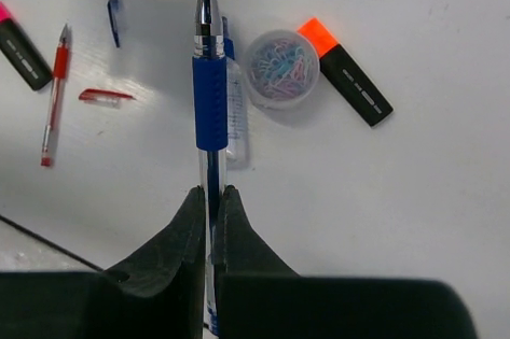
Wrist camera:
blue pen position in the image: [209, 94]
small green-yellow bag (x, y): No small green-yellow bag visible.
